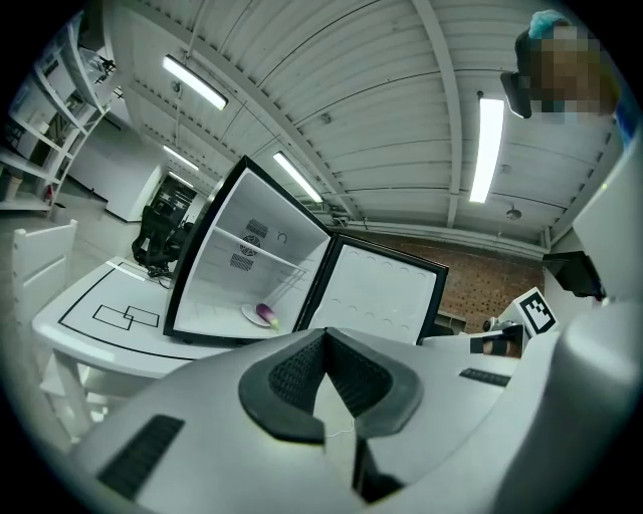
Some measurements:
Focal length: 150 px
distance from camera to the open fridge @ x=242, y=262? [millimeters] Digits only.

540

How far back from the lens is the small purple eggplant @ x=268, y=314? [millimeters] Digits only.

511

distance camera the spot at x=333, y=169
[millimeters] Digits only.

2391

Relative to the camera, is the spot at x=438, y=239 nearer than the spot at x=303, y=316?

no

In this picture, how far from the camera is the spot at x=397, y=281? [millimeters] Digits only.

458

